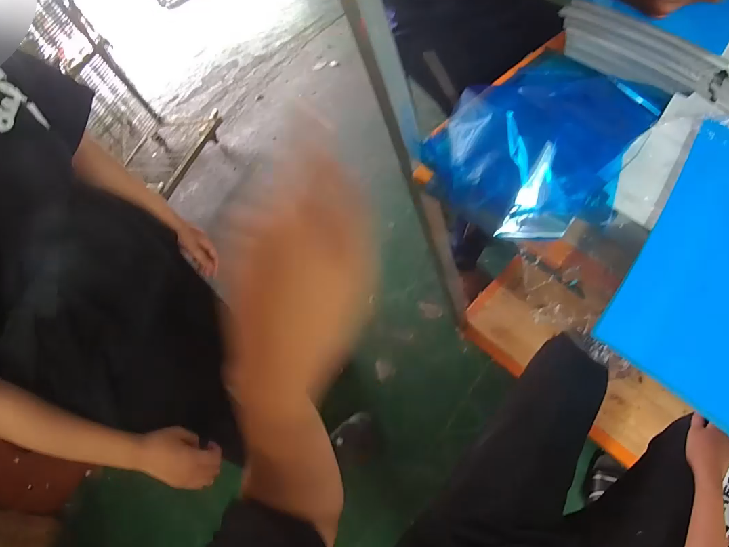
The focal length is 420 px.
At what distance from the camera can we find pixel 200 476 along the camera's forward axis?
1.515 feet

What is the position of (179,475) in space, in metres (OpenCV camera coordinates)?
(-0.247, 0.254, 0.454)

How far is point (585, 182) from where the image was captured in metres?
0.400

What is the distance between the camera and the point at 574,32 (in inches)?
20.04

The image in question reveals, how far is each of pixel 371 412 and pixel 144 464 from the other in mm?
747

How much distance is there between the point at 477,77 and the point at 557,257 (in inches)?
20.12

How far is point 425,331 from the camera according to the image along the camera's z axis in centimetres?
122.5

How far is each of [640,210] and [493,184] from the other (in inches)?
7.60

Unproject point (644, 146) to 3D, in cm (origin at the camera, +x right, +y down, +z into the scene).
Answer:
(31.3, -15.2, 37.8)

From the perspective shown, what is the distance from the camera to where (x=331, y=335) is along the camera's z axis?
0.210 m

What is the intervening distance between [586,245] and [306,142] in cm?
167.2

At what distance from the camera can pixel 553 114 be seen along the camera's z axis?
49.8 centimetres

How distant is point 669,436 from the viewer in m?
0.486

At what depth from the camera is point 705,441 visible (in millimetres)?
397

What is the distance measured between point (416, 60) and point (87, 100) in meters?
0.603

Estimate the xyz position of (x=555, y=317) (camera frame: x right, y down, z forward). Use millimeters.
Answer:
(204, 46, 410)

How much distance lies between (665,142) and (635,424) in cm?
70.1

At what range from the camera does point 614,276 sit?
14.74 inches
